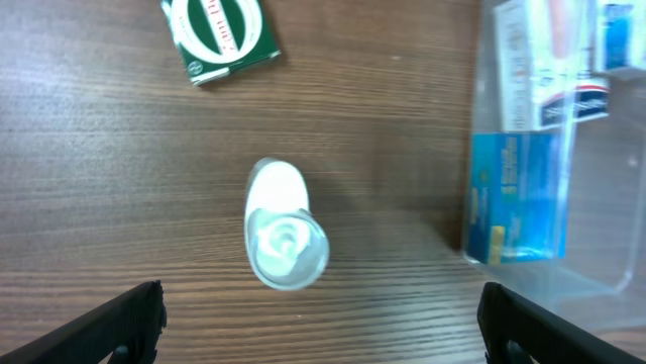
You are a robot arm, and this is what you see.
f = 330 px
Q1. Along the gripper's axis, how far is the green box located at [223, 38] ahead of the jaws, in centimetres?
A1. about 16.9 cm

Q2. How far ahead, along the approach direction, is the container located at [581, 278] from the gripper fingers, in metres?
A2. about 0.194 m

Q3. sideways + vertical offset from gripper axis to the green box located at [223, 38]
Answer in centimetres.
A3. left 6.6 cm, up 6.2 cm

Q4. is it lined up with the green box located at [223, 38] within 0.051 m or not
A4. no

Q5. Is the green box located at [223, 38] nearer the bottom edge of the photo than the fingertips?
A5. no

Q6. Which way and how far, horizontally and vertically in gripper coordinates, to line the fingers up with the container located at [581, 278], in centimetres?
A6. right 27.5 cm, down 17.0 cm

